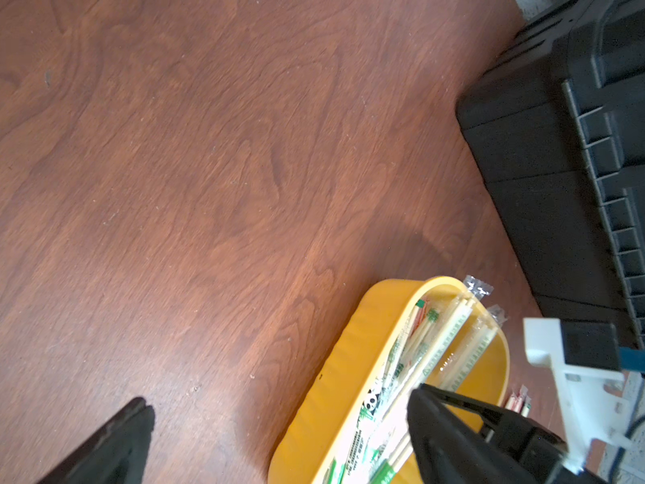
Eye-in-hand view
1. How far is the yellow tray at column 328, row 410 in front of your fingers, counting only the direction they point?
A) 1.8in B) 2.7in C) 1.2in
B
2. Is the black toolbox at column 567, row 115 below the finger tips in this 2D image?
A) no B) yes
A
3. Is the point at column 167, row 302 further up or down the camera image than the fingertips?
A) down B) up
B
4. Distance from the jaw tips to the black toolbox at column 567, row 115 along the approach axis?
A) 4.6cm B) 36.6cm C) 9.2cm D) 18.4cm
D
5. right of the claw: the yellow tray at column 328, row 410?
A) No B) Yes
B
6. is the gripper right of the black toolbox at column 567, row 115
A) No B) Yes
A
